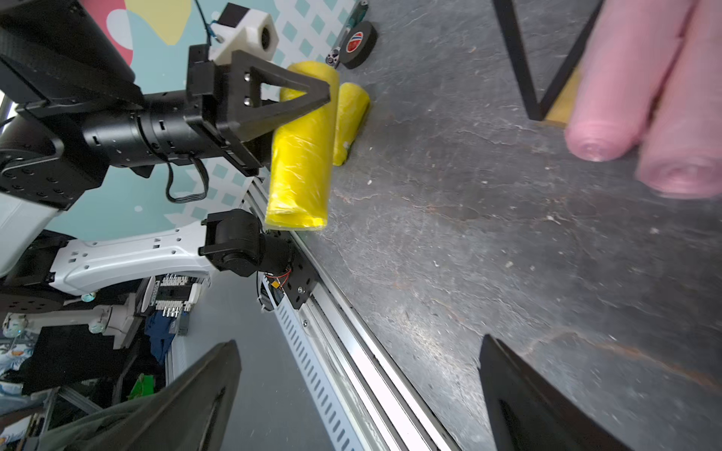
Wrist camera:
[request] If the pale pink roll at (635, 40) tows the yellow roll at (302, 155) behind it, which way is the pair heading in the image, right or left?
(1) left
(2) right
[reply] 2
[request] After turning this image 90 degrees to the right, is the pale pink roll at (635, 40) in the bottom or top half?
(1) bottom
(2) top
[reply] 1
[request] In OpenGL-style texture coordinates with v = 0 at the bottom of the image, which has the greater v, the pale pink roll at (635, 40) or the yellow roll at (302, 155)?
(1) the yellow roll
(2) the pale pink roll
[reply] 2
